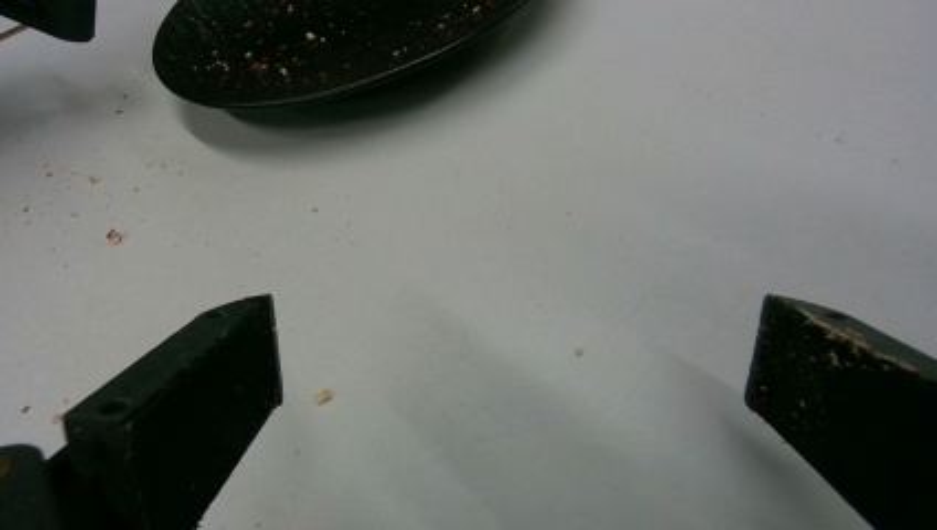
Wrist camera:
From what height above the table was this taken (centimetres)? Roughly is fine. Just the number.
12
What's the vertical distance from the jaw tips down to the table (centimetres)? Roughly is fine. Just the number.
2
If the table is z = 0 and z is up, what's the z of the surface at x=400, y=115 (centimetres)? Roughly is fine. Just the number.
0
